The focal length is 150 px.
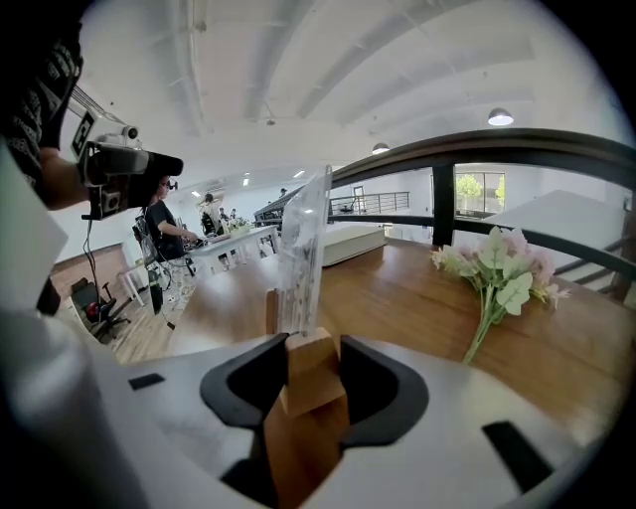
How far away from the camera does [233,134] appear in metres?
2.767

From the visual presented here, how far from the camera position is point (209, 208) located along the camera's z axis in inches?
87.34

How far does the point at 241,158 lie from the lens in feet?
10.215

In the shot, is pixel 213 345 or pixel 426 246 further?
pixel 426 246

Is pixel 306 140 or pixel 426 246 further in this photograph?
pixel 306 140

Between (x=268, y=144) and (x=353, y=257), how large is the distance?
14.189 feet

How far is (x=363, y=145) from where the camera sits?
414.5 cm

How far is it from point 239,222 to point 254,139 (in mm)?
3113

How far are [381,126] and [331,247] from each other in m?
5.667

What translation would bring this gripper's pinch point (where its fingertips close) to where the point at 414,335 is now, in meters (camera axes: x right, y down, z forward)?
(0.107, 0.025, 0.021)

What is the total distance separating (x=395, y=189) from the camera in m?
5.707

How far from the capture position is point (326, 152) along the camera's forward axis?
3.861m

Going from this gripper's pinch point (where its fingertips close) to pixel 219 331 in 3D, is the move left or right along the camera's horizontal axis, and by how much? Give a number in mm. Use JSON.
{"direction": "left", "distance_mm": 137}

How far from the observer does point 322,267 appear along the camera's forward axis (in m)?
0.336

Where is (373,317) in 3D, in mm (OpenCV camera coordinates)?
(67, 70, 167)

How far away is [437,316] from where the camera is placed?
0.139 meters

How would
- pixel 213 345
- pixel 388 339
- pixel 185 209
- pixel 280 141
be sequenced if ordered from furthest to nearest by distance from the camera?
1. pixel 185 209
2. pixel 280 141
3. pixel 213 345
4. pixel 388 339

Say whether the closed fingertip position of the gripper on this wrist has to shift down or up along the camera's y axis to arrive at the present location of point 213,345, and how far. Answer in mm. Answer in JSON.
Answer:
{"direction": "down", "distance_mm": 61}

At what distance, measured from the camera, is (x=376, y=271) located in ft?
0.892

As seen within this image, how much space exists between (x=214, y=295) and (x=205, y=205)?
9.044 ft

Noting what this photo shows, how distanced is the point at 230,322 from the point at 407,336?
9.45 inches

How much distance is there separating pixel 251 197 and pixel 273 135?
6.925ft

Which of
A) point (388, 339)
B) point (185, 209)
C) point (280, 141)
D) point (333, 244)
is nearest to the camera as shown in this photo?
point (388, 339)

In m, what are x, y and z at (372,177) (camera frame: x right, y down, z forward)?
(0.208, -0.310, 0.509)

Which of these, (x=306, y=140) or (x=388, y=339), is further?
(x=306, y=140)

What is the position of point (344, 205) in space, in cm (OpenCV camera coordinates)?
(101.7, -202.9, 540.6)

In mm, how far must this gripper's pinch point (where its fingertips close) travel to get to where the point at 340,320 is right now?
80
